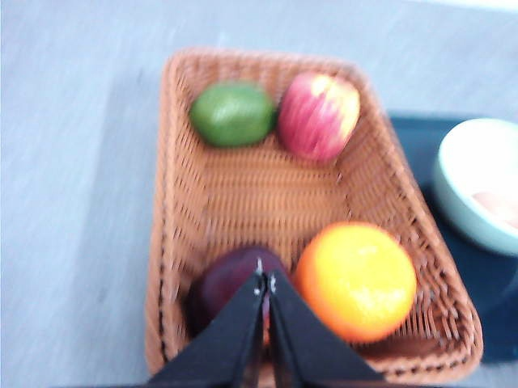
Query: Suppose the image were accidentally flipped horizontally. Would the dark purple fruit near x=222, y=284 then show up to the right or left of the red apple? Format: JSON
Result: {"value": "right"}
Query: Does the right side of the frame lie nearer to the orange near x=357, y=280 than the left side does? Format: JSON
Result: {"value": "yes"}
Query: If the only one of the dark purple fruit near x=222, y=284 and the red apple left unmoved is the one nearest the lens, is the dark purple fruit near x=222, y=284 left unmoved? Format: JSON
Result: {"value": "yes"}
Query: Which one, the red apple or the dark purple fruit near x=222, y=284, is not the rightmost of the two? Format: JSON
Result: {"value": "the dark purple fruit"}
Query: If the red apple is ranked as more distant from the camera than the dark purple fruit near x=222, y=284, is that ranking wrong or correct? Format: JSON
Result: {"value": "correct"}
Query: After rotating the frame by 180°, which direction from the green fruit near x=232, y=114, right or left, would you look to find the orange near x=357, y=280? Format: JSON
Result: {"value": "left"}
